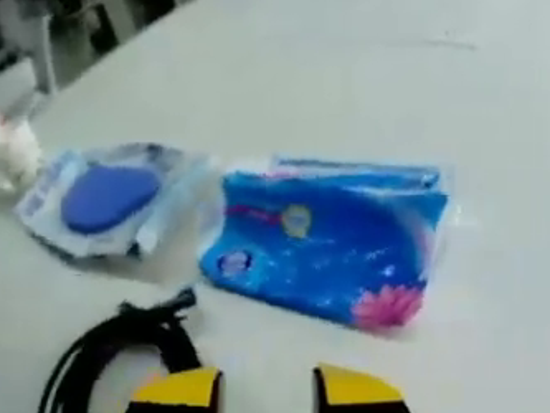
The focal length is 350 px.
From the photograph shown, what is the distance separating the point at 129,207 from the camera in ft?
0.832

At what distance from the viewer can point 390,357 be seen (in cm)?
14.7

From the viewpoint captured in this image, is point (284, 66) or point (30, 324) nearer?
point (30, 324)

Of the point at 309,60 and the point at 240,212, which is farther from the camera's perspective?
the point at 309,60

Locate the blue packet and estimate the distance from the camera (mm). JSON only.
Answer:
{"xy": [331, 240], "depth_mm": 192}

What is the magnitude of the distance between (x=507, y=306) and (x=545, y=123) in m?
0.182

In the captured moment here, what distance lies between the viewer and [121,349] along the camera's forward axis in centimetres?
18.1

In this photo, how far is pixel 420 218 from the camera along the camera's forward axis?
164 millimetres

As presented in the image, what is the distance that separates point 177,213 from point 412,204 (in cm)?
15.6

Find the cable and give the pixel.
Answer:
(104, 356)

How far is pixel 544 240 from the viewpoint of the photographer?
0.161m

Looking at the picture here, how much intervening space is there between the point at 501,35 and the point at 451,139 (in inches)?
10.35

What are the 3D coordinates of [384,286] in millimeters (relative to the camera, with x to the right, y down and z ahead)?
(55, 40, 168)

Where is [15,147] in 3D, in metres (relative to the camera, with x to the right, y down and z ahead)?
(-0.269, -0.063, 0.289)

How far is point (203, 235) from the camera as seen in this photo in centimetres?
23.1

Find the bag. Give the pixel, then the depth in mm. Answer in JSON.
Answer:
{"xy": [108, 199], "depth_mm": 269}

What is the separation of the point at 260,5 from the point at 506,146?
0.599 meters

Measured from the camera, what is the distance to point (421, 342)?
0.148m

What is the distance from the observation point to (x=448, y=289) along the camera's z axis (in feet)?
0.531
